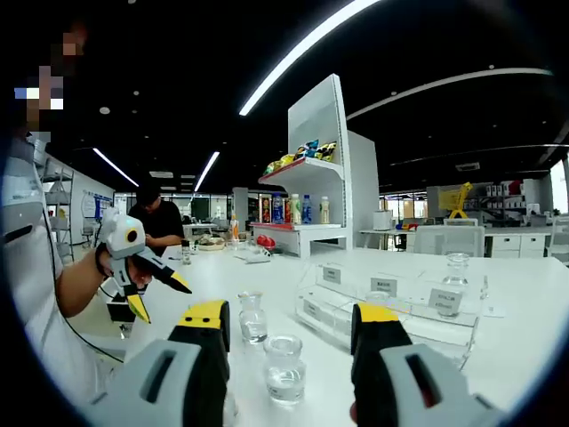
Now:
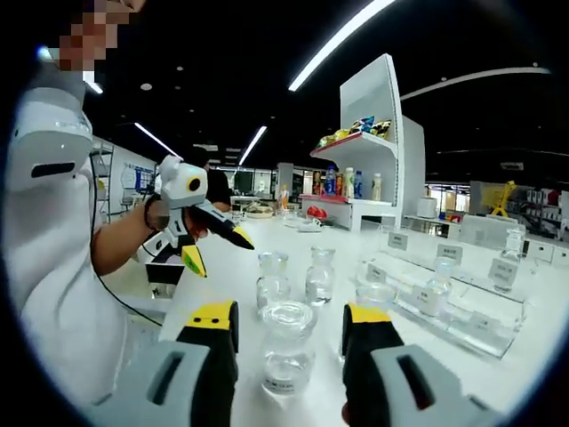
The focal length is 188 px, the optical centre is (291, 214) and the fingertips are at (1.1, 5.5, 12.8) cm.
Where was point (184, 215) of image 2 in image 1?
[127, 264]
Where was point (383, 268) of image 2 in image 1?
[317, 303]
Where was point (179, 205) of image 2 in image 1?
[121, 256]
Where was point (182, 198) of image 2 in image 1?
[123, 249]
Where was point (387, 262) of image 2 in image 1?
[322, 296]
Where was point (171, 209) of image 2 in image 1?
[114, 260]
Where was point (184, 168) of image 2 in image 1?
[122, 220]
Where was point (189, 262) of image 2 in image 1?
[135, 310]
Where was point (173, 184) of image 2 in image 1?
[114, 236]
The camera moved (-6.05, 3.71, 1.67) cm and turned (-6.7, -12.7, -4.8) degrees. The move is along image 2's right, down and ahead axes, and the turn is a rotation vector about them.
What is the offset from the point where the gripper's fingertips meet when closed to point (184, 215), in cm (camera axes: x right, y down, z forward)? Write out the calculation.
Match in image 1: (127, 264)
Lens distortion: too large to triangulate
Depth by eye ≈ 28.2 cm
Right of the camera ≈ -18.2 cm
Down from the camera ≈ 0.2 cm
Offset = (right, down, depth) - fingertips = (-18.2, 0.2, 28.2) - (1.1, 5.5, 12.8) = (-19.3, -5.3, 15.4) cm
Between the fingers? no
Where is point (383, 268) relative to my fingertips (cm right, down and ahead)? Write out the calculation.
Match in image 1: (317, 303)
Lens distortion: too large to triangulate
Depth by eye ≈ 30.9 cm
Right of the camera ≈ 17.1 cm
Down from the camera ≈ 10.0 cm
Offset = (right, down, depth) - fingertips = (17.1, 10.0, 30.9) - (1.1, 5.5, 12.8) = (16.0, 4.5, 18.1) cm
Between the fingers? no
